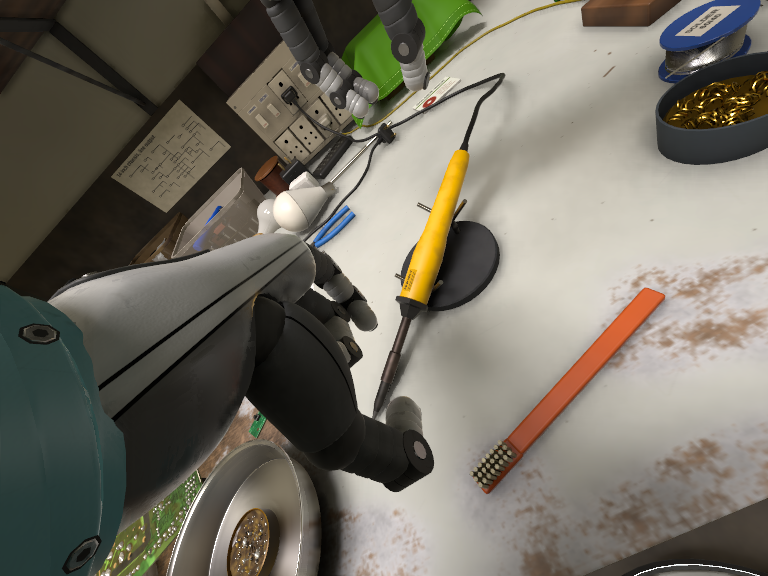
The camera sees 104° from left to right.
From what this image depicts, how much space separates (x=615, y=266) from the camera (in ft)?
0.69

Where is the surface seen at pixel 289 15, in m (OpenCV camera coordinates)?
(-0.059, -0.171, 0.189)

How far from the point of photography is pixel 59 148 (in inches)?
24.51

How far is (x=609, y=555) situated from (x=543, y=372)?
3.60 inches

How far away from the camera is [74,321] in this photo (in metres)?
0.05

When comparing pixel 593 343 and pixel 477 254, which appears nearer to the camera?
pixel 593 343

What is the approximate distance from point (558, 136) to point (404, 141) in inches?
9.85

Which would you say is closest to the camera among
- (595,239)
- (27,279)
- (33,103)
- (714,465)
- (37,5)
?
(714,465)

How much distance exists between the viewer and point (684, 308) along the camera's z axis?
0.18 meters

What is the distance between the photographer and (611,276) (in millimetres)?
207

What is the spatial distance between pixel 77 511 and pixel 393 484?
0.10m

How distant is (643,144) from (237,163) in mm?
764

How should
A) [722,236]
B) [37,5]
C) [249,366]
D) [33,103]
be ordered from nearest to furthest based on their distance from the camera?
[249,366] < [722,236] < [37,5] < [33,103]

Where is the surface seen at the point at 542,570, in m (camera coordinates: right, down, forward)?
(0.081, 0.145, 0.154)

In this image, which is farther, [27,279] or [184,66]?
[27,279]

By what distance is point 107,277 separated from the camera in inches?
2.46

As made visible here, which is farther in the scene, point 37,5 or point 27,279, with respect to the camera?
point 27,279

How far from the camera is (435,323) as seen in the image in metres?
0.27

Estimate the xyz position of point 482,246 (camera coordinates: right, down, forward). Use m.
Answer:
(0.089, -0.038, 0.272)

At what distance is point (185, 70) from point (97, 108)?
19.1 cm

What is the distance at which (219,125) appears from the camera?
2.188ft

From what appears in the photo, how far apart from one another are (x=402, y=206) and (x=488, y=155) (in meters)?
0.12

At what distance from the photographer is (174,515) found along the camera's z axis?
11.03 inches
